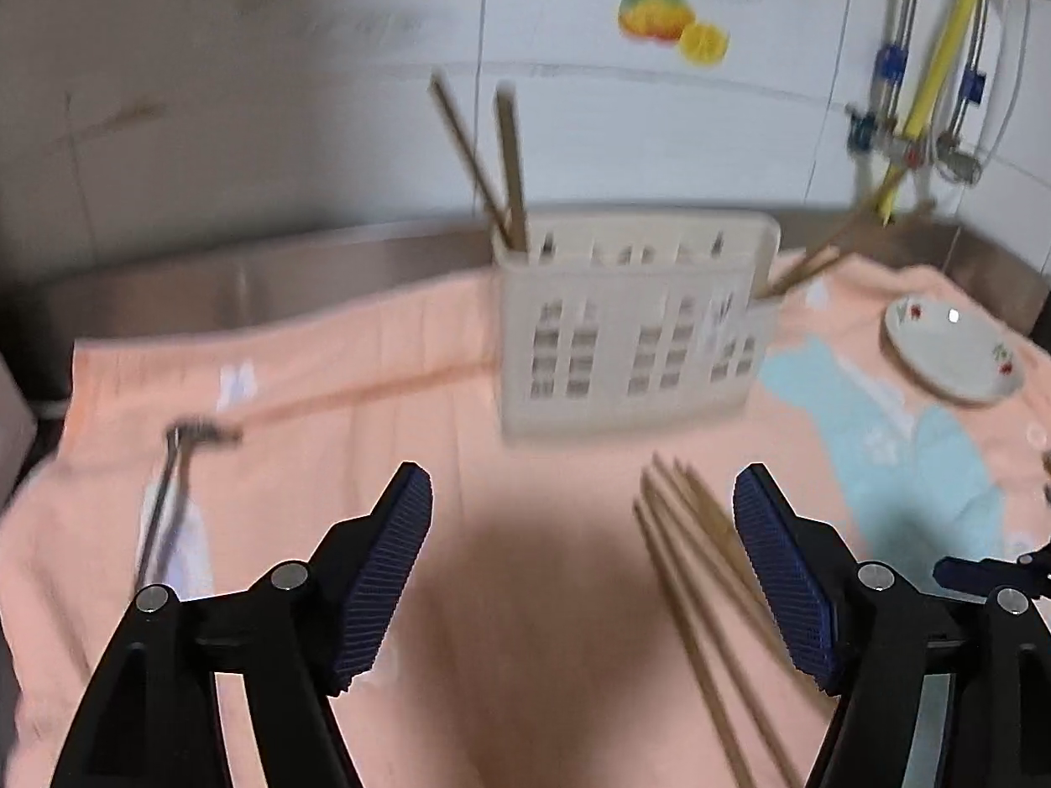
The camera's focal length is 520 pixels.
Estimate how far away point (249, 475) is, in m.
0.28
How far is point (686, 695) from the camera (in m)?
0.21
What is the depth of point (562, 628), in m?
0.24
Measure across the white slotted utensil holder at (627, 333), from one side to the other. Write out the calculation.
Actual span ≈ 14.7 cm
Opposite edges: (639, 210), (639, 429)
Span in pixels = 429 − 210 = 219 px
